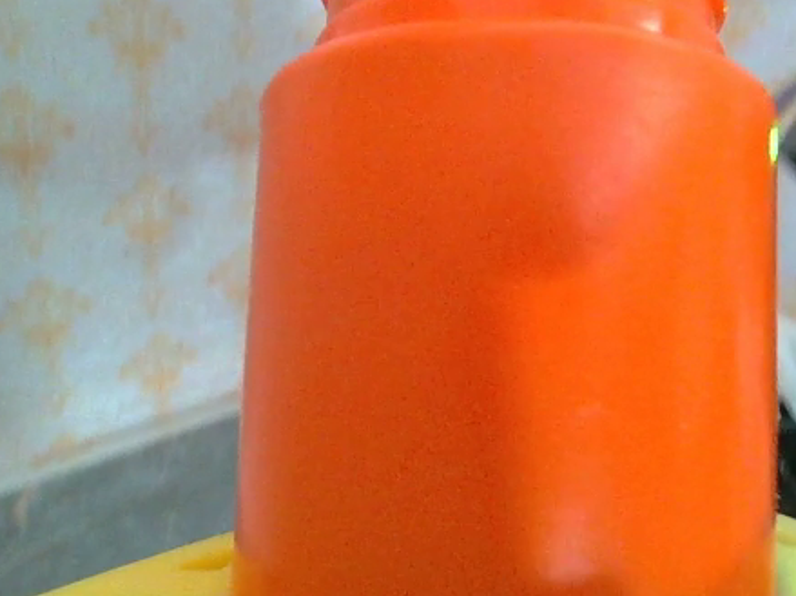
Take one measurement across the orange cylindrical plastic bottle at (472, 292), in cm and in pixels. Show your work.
Actual span ≈ 4.7 cm
Edges: (253, 291), (773, 294)
Span in pixels = √((773 - 253)² + (294 - 291)²) = 520 px
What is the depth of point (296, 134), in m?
0.06
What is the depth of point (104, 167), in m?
0.47
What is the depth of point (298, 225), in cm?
6.0
